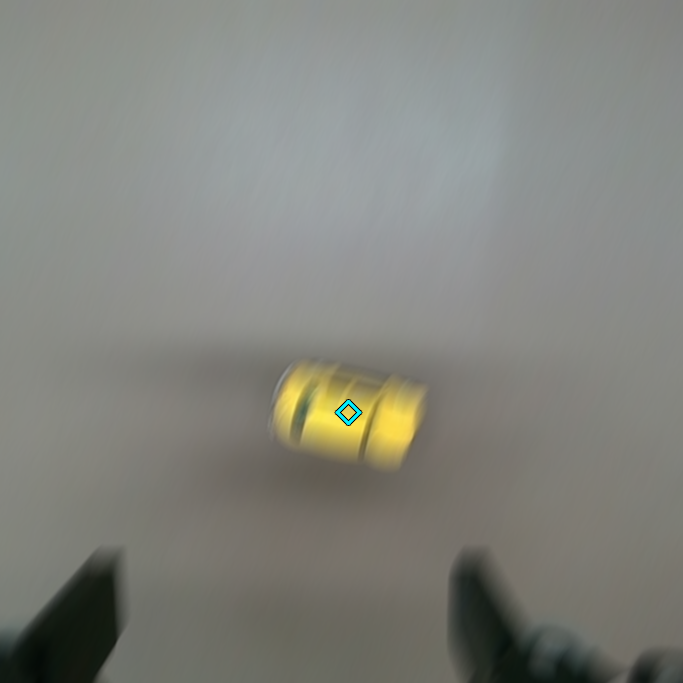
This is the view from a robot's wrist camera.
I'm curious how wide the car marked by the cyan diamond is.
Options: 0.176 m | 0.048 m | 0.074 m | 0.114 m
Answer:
0.048 m
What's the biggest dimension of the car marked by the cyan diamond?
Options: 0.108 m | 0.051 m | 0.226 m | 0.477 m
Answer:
0.108 m
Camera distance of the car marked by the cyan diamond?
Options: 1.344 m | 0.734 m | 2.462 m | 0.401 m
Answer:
0.401 m
